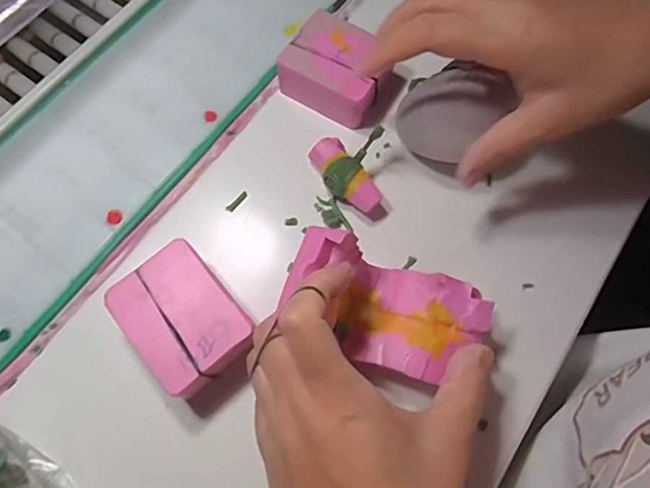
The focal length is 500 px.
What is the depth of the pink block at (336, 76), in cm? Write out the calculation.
Endpoints: (282, 51), (374, 99)
Physical size ≈ 7.5 cm
Size in the image = √((374 − 282)² + (99 − 51)²) = 104 px
Depth = focal length × physical size ÷ size in the image = 500 × 7.5 ÷ 104 = 36.1 cm
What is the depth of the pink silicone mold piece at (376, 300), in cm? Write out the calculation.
Endpoints: (296, 252), (488, 335)
Physical size ≈ 11.3 cm
Size in the image = √((488 − 296)² + (335 − 252)²) = 209 px
Depth = focal length × physical size ÷ size in the image = 500 × 11.3 ÷ 209 = 27.0 cm
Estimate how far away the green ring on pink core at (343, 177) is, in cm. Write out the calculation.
Endpoints: (318, 141), (376, 218)
Physical size ≈ 6.5 cm
Size in the image = √((376 − 318)² + (218 − 141)²) = 96 px
Depth = focal length × physical size ÷ size in the image = 500 × 6.5 ÷ 96 = 33.9 cm
